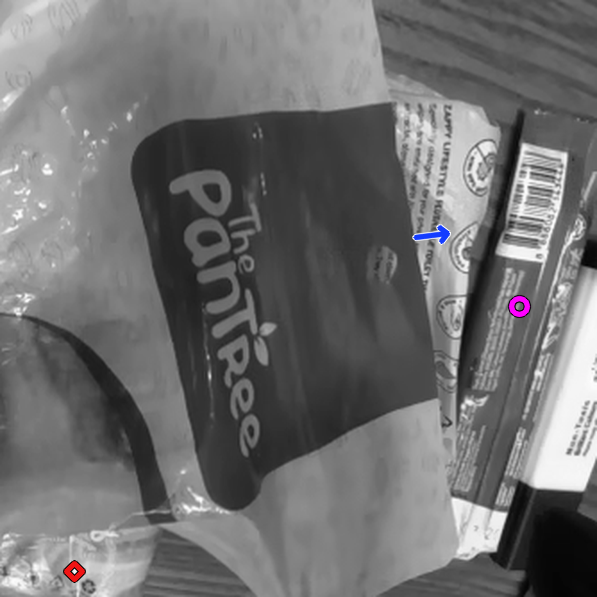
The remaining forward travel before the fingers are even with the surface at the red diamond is 5cm.
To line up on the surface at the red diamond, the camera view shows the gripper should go down.
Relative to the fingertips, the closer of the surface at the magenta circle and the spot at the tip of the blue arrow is the spot at the tip of the blue arrow.
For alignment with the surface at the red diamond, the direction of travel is left.
